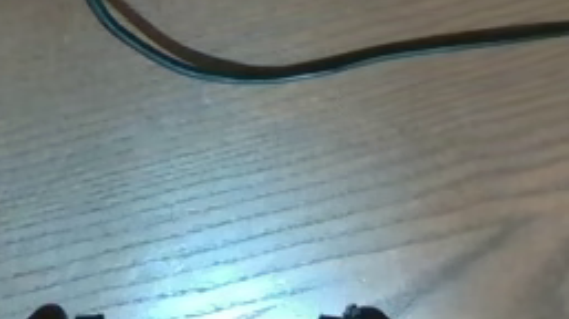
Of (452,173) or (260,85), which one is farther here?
(452,173)

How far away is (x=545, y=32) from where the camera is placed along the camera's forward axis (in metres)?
0.309

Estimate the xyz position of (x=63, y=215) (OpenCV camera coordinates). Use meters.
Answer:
(-0.084, 0.021, 0.269)

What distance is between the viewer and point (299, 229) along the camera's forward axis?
297 millimetres

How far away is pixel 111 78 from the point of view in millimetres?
262

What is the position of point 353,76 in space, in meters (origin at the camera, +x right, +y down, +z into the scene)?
(0.027, -0.034, 0.290)

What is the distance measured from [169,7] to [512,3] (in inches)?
5.59

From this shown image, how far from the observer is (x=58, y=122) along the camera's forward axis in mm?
261

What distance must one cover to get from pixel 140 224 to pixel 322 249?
7.5cm

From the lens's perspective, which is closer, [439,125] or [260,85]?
[260,85]

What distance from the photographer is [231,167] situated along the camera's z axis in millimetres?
283

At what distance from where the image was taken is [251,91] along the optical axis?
27.9cm

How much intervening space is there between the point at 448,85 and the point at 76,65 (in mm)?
150

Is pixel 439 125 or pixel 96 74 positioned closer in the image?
pixel 96 74

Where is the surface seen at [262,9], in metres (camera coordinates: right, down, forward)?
(-0.009, -0.057, 0.273)

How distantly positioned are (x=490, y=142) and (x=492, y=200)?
0.025 m

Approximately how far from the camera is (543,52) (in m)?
0.311

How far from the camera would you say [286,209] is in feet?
0.964

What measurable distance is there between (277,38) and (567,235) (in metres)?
0.160

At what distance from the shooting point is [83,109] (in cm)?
26.2

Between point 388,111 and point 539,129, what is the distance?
70 millimetres
